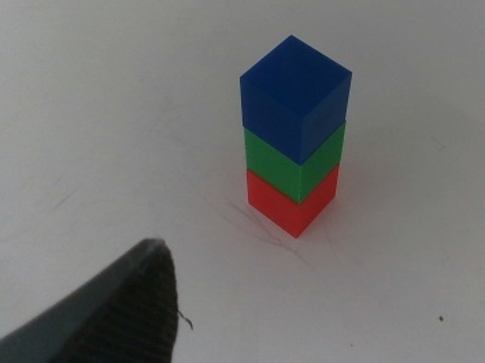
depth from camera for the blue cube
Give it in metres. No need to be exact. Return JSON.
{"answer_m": 0.37}
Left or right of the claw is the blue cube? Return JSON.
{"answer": "left"}
